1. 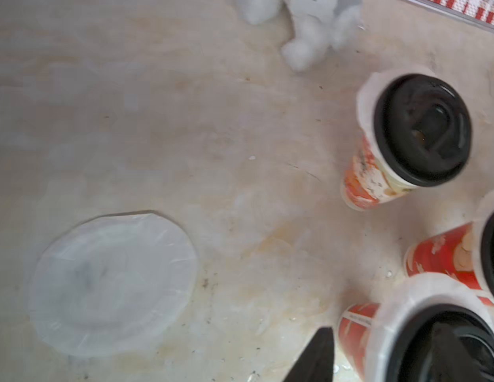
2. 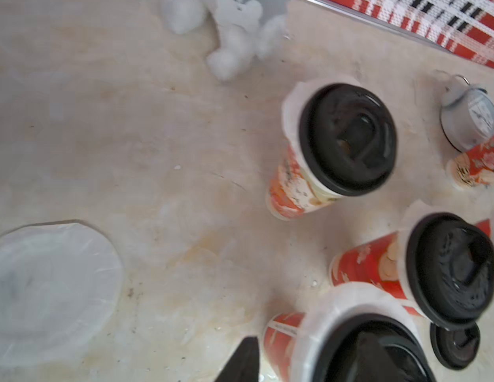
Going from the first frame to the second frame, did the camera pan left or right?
right
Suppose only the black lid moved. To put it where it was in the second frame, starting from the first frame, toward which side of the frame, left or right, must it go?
left
